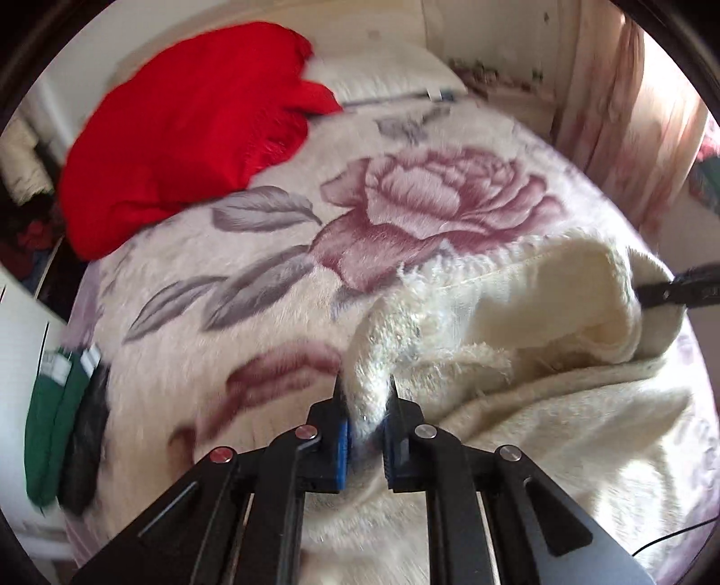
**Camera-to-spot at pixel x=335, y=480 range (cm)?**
Depth: 6.0 cm.

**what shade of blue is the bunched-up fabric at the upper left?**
It's bright red, not blue

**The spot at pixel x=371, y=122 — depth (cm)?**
The depth is 62.9 cm.

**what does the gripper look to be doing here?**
It seems to be gripping a fluffy cream cloth to fold or straighten it.

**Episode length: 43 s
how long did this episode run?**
The episode ran for 43 s.

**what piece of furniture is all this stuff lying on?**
A bed

